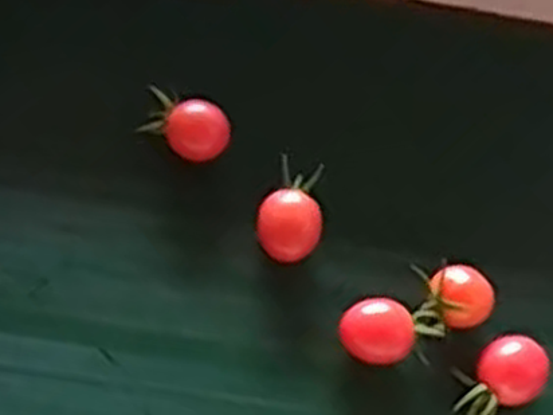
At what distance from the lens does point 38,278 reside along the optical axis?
16.32 inches

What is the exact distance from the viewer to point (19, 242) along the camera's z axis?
16.52 inches

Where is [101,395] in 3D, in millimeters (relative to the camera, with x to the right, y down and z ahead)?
(-69, 74, 399)

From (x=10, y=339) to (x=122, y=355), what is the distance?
0.149ft

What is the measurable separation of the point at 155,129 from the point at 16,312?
3.71 inches

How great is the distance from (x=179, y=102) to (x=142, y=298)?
82mm

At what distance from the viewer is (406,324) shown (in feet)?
1.35

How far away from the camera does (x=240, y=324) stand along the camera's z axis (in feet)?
1.38

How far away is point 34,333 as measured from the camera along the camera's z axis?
0.41 meters

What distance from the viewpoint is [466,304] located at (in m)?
0.42

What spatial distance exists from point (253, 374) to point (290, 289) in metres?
0.04

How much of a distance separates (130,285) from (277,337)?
64mm

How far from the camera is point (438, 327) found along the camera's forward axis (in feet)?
1.36

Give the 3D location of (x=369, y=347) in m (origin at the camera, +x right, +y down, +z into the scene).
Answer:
(0.037, 0.055, 0.410)

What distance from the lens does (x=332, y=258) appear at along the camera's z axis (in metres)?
0.43

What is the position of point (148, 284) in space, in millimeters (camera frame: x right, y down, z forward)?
(-53, 31, 422)

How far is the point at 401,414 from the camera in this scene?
1.353 feet
